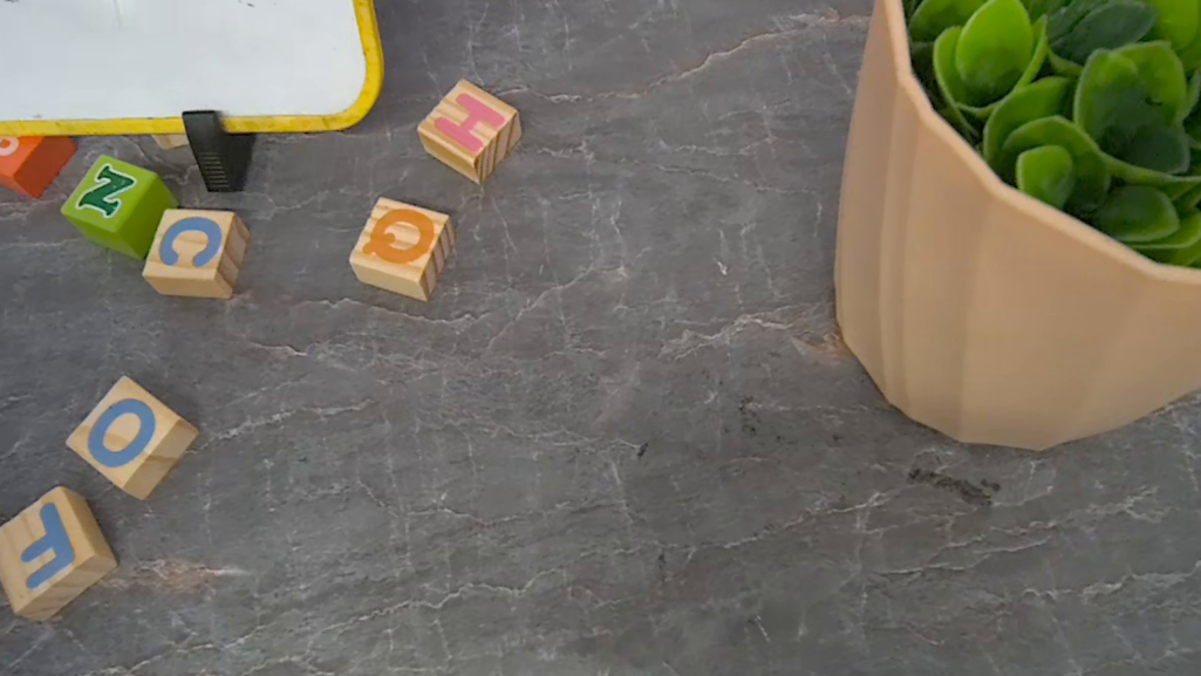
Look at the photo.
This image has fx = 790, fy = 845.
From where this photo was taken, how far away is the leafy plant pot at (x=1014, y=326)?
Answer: Roughly 7.4 in.
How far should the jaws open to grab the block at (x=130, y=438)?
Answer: Roughly 1.3 in.
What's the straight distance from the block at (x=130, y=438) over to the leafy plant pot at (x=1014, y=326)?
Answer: Roughly 10.9 in.
